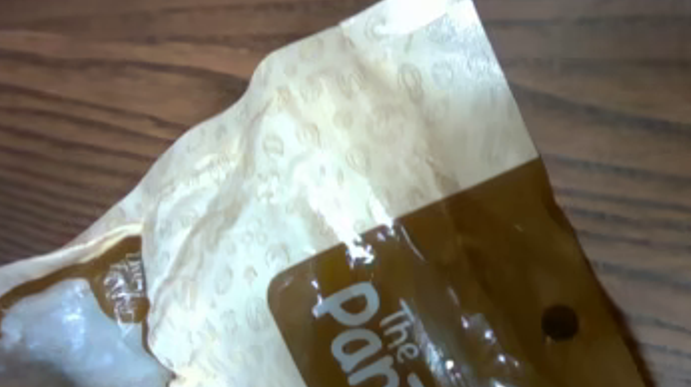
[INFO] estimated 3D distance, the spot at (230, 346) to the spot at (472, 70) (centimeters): 8.1
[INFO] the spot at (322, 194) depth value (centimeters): 13.8
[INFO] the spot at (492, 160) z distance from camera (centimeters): 13.6
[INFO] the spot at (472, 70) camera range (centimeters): 13.7
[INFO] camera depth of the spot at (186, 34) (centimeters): 17.3
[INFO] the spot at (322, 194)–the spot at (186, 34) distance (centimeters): 6.3
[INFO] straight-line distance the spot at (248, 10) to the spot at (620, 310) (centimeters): 11.0
